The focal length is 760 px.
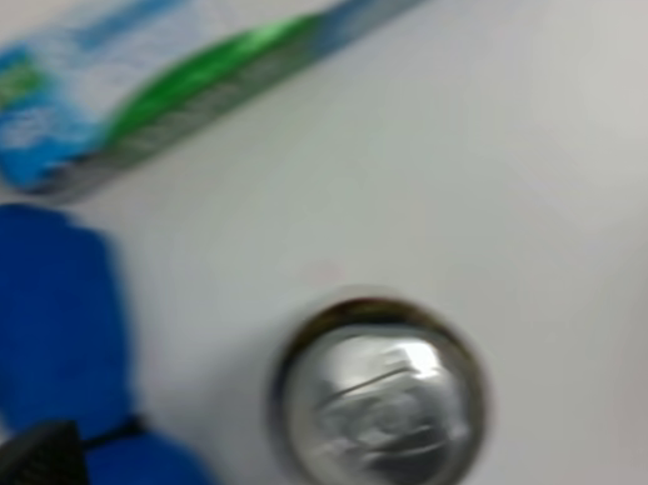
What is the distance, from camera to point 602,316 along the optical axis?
0.289 m

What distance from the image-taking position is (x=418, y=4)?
0.985ft

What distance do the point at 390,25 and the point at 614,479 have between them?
19.4 centimetres

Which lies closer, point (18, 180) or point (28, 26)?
point (18, 180)

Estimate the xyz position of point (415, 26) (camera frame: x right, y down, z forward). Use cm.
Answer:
(3.6, -8.4, 29.8)

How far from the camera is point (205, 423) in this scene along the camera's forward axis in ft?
0.991

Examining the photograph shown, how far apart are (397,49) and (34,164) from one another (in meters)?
0.141

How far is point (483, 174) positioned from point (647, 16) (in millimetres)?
85

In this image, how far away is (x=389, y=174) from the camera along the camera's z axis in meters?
0.297

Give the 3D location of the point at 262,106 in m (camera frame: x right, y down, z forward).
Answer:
(-0.024, -0.053, 0.302)

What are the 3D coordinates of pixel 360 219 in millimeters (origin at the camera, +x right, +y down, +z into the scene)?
(14, -9, 298)

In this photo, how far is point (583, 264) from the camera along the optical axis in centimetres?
29.0

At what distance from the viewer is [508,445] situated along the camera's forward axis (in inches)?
11.41

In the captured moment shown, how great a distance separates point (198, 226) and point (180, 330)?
0.042 metres

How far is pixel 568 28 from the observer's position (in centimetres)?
29.3

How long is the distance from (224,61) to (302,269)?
8.4cm

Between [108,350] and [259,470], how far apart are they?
2.95 inches

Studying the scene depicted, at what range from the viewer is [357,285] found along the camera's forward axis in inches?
11.70

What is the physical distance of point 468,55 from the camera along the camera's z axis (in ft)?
0.971
